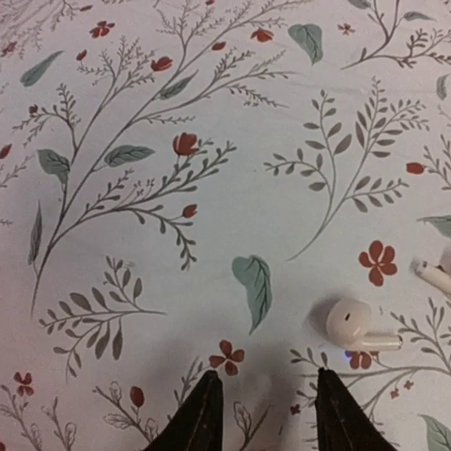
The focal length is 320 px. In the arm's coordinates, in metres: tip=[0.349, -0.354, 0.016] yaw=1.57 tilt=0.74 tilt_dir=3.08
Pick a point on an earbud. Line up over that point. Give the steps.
Earbud: pixel (349, 317)
Where the gripper would land: (267, 375)
Offset right in the image ≈ 0.029 m
Offset up in the image ≈ 0.021 m
Image right, in the arm's axes = (cos(yaw), sin(yaw)) = (cos(1.57), sin(1.57)) = (0.001, 1.000)
Image up, in the arm's axes = (-sin(yaw), cos(yaw)) = (-1.000, 0.001)
Move = offset right × image right + offset up × image up = 0.029 × (0.001, 1.000) + 0.021 × (-1.000, 0.001) = (-0.021, 0.029) m
Target = tip + move = (0.349, -0.354) + (-0.021, 0.029) = (0.328, -0.325) m
Length of the move = √((-0.021)² + 0.029²) = 0.036 m
Lined up to begin with (within 0.02 m)? 0.036 ≥ 0.02, so no
